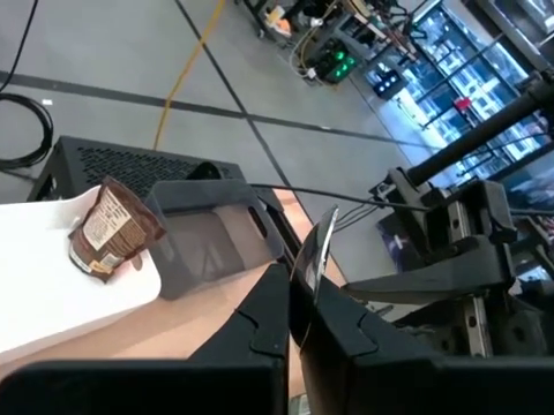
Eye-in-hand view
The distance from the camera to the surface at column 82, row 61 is 6.2 ft.
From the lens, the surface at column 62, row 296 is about 1.2 ft away.
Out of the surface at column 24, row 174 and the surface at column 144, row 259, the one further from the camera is the surface at column 24, row 174.
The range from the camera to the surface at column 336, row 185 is 10.5 ft.
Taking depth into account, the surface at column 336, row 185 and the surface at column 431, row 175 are 7.2 ft apart.
